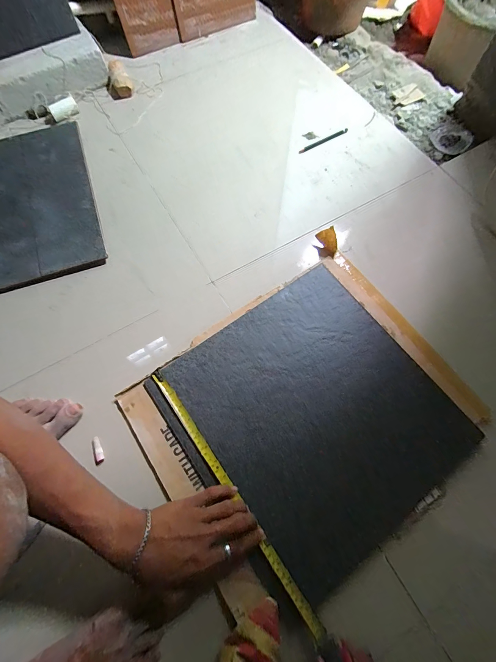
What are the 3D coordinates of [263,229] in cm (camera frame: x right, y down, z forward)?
(3.3, -21.5, 62.2)

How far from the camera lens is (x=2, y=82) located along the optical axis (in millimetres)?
694

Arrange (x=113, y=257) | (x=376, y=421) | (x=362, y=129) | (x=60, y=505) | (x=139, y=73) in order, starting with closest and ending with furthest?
1. (x=60, y=505)
2. (x=376, y=421)
3. (x=113, y=257)
4. (x=362, y=129)
5. (x=139, y=73)

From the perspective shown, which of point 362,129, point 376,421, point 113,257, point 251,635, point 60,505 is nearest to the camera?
point 60,505

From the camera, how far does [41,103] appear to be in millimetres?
734

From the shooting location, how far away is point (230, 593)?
39.3cm

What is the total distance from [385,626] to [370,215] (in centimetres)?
70.2

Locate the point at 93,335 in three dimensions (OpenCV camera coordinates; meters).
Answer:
(-0.289, 0.009, 0.546)

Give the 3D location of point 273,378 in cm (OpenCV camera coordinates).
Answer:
(4.3, 8.1, 50.0)

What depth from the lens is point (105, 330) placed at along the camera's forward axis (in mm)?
551

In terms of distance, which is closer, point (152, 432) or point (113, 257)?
point (152, 432)

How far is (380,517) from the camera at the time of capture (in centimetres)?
42.2

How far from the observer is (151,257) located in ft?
1.981

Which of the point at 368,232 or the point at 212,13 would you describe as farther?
the point at 212,13

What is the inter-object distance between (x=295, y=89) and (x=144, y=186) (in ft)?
1.599

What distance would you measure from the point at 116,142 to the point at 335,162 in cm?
54.1

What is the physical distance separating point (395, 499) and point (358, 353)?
22.3cm

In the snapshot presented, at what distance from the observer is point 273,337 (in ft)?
1.722

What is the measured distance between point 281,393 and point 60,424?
0.361 m

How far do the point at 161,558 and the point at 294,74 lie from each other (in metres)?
1.095

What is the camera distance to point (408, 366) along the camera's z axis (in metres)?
0.508

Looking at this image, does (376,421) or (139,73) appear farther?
(139,73)

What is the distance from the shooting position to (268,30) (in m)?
0.874
